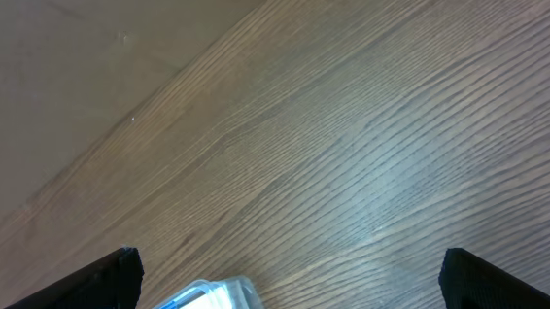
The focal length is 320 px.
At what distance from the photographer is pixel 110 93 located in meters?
0.51

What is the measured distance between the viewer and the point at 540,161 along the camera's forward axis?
309 mm

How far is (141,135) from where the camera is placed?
561 mm

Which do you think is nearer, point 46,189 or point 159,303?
point 159,303

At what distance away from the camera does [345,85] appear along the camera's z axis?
16.26 inches

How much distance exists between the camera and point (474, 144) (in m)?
0.34

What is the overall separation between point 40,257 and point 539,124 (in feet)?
2.73

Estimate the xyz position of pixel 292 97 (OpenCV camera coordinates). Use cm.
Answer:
(2.6, -8.0, 44.3)

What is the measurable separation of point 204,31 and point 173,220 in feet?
0.98

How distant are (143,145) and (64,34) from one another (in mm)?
212

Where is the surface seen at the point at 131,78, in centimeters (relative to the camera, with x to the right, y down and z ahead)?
(-22.6, -12.1, 50.3)

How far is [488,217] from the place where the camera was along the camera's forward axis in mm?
323

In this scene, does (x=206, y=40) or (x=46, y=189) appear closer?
(x=206, y=40)

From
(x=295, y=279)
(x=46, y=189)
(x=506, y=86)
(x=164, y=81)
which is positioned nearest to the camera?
(x=506, y=86)

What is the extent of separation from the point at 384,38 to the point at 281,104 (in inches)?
6.37

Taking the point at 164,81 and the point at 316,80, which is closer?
the point at 316,80

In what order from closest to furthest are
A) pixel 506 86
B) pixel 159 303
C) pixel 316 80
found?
pixel 506 86 → pixel 316 80 → pixel 159 303

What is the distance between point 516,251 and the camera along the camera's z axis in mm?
308

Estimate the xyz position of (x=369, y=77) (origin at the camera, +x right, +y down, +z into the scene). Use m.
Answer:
(0.122, -0.100, 0.400)

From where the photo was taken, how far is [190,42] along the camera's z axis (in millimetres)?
493

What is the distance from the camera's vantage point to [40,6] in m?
0.35

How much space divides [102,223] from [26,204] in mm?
238

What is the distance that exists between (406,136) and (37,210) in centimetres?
71.6
